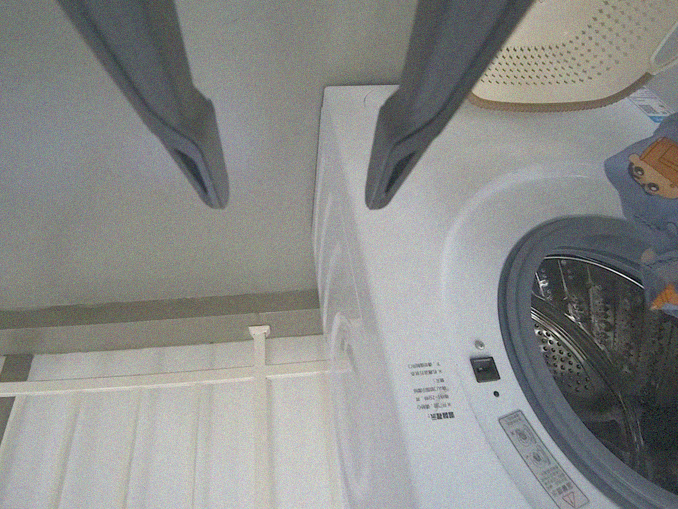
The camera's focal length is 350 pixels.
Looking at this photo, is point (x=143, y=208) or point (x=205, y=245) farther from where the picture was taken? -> Point (x=205, y=245).
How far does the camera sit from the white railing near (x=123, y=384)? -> 94.8 centimeters.
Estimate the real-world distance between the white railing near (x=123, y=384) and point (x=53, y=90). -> 81.8 centimeters.
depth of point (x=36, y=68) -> 42.7 centimeters.
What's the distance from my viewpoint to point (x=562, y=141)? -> 48.6 centimeters.
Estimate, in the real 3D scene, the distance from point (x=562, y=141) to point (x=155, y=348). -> 122.1 centimeters.
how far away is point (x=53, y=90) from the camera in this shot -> 45.6 centimeters.
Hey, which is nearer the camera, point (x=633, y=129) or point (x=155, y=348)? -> Point (x=633, y=129).
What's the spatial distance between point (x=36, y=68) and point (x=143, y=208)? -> 30.6 centimeters.
